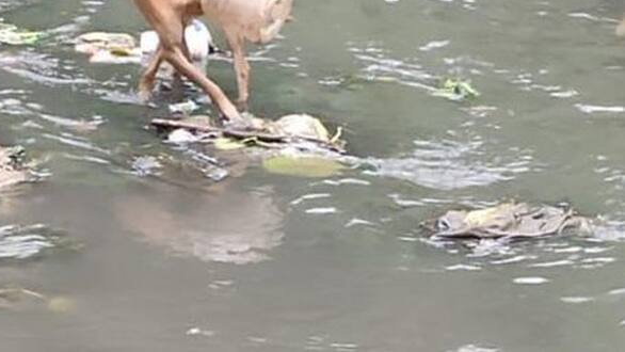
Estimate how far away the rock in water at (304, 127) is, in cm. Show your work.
Endpoints: (272, 122), (328, 131)
Physical size ≈ 22.0 cm
Apparent size = √((328 - 272)² + (131 - 122)²) = 57 px
Focal length ≈ 1550 px
Distance from the camera = focal length × physical size / apparent size = 1550 × 22.0 / 57 = 598.2 cm
